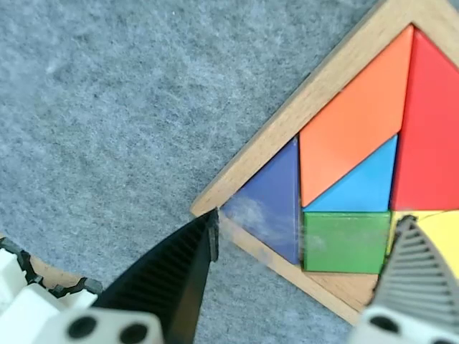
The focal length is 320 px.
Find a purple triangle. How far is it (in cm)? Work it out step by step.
Position in the image: (272, 204)
Opposite edges: (227, 200), (298, 200)
Span in pixels = 298 − 227 = 71 px
Real span ≈ 3.1 cm
Depth = focal length × real span / span in pixels = 320 × 3.1 / 71 = 14.0 cm
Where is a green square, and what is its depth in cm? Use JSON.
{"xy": [344, 240], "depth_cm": 14.6}
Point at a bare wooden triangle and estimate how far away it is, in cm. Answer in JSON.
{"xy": [351, 287], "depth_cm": 16.2}
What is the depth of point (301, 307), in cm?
18.3
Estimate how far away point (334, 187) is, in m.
0.133
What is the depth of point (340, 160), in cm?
12.7
